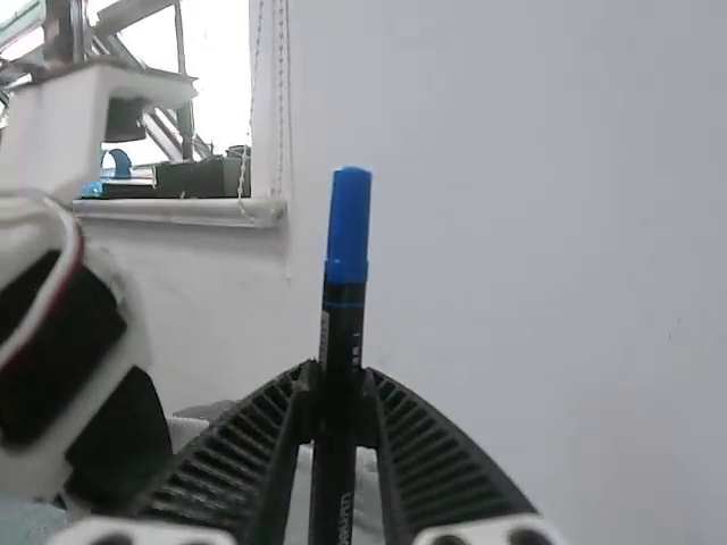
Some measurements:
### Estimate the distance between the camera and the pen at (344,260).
0.121 m

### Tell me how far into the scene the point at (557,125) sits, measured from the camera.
0.380 m

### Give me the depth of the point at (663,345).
0.340 m

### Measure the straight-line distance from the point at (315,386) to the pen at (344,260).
0.031 m

